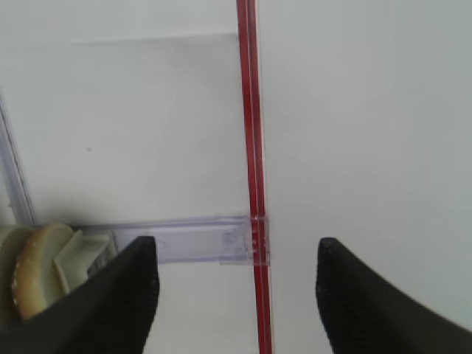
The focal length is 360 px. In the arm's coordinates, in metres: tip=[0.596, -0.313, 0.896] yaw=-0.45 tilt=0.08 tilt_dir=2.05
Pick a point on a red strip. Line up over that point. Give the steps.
Red strip: at (254, 185)
Where the gripper would land: (248, 154)
Offset right in the image ≈ 0.005 m
Offset up in the image ≈ -0.022 m
Image right, in the arm's axes = (cos(yaw), sin(yaw)) = (cos(-0.45), sin(-0.45)) = (0.900, -0.435)
Image up, in the arm's axes = (-sin(yaw), cos(yaw)) = (0.435, 0.900)
Move = offset right · image right + offset up · image up = 0.005 · (0.900, -0.435) + (-0.022) · (0.435, 0.900) = (-0.005, -0.022) m
Goal = tip + move = (0.596, -0.313) + (-0.005, -0.022) = (0.591, -0.335) m
Distance to move = √((-0.005)² + (-0.022)²) = 0.023 m
Lined up before moving (within 0.02 m)? 0.023 ≥ 0.02, so no
